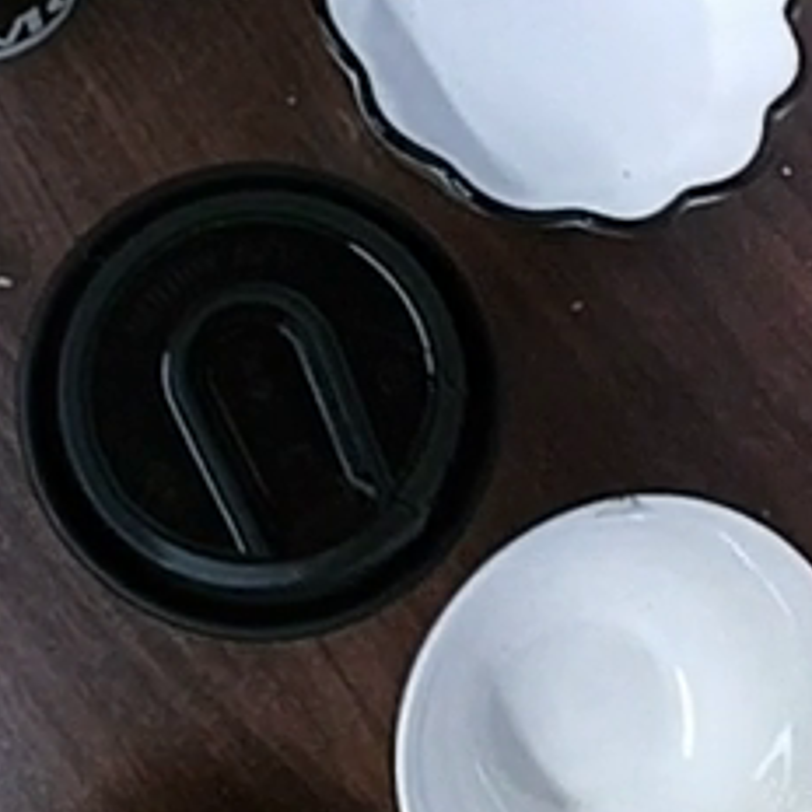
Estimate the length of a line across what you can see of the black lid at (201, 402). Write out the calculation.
Real size ≈ 8.5 cm
Opposite edges: (22, 402), (491, 402)
Size in pixels = 491 − 22 = 469 px
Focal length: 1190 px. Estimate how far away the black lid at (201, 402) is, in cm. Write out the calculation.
Distance = focal length × real size / size in pixels = 1190 × 8.5 / 469 = 21.6 cm
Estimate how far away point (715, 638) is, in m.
0.283
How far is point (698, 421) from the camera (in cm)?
32.8
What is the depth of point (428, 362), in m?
0.205
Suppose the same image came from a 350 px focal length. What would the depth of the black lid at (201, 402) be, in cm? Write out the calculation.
Distance = focal length × real size / size in pixels = 350 × 8.5 / 469 = 6.3 cm
